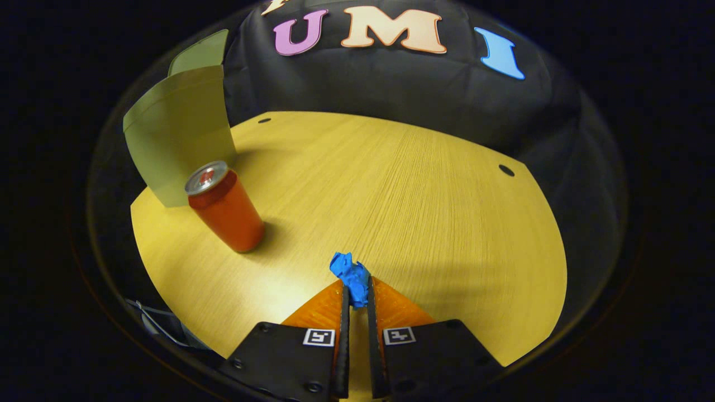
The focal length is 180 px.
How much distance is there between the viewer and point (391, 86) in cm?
39.6

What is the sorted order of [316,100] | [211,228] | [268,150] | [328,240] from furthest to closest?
[316,100] → [268,150] → [328,240] → [211,228]

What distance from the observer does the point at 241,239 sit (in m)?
0.153

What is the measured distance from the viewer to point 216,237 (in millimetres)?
180

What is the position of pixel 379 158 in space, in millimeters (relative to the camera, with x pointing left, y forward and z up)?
(-43, 291, 114)

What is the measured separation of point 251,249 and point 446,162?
0.345 m

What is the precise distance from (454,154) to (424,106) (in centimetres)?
23.3

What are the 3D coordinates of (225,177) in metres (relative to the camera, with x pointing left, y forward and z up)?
(0.099, 0.115, 0.037)

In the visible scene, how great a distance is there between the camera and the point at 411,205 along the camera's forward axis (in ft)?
0.716

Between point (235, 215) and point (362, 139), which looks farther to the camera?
point (362, 139)

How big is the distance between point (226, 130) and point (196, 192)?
0.829ft

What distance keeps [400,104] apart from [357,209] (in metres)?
0.457

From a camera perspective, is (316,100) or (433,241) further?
(316,100)

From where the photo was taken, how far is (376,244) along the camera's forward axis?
181 mm

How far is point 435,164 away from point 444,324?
0.297m

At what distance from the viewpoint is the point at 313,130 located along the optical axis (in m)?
0.382

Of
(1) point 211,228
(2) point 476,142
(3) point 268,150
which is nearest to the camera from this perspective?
(1) point 211,228

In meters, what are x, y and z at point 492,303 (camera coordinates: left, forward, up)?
(-0.144, 0.130, -0.100)

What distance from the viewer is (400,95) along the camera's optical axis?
16.26 inches

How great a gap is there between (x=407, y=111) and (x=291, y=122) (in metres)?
0.341

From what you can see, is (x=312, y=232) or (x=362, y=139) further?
(x=362, y=139)

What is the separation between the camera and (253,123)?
46.2 cm

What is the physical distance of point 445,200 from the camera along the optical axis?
227 mm
